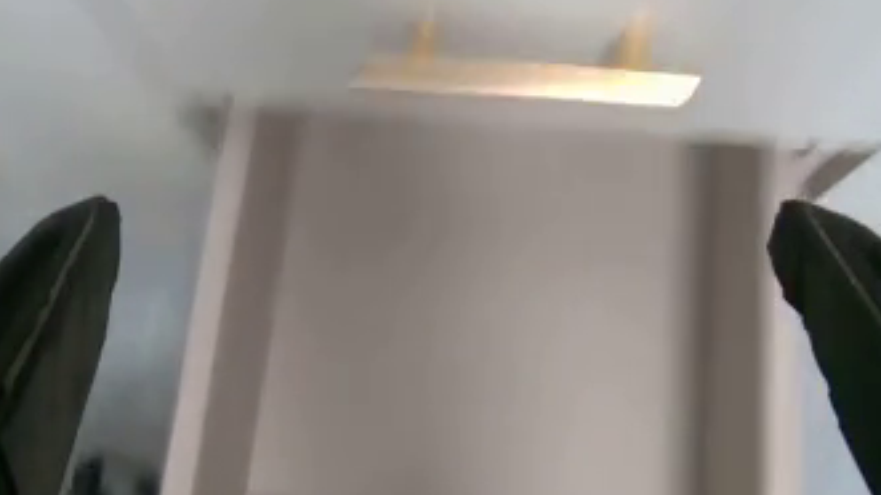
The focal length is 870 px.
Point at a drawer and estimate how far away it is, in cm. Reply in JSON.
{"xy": [483, 488], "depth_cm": 62.5}
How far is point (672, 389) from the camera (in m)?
0.62
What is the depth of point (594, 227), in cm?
64.9
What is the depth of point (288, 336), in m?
0.66
